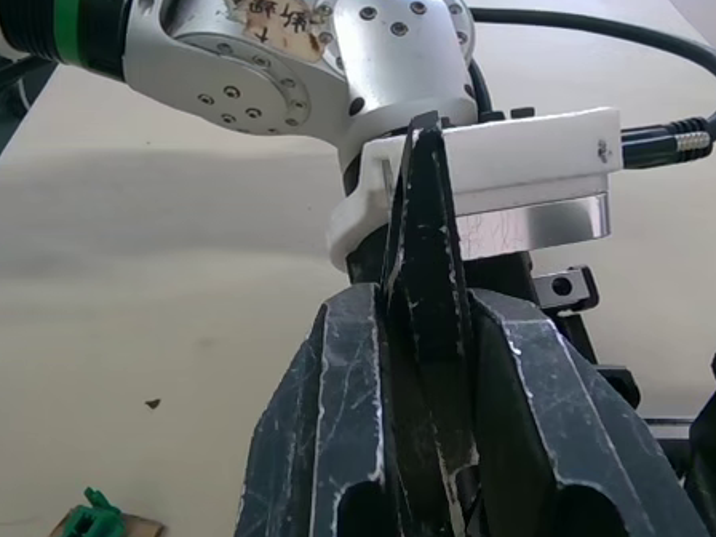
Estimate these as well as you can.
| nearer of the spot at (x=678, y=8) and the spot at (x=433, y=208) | The spot at (x=433, y=208) |
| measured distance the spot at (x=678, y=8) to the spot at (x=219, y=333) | 37cm |
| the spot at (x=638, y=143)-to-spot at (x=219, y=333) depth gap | 9cm |
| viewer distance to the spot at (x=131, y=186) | 28cm |
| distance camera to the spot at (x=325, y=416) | 7cm |
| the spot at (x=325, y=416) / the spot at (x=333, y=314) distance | 2cm |
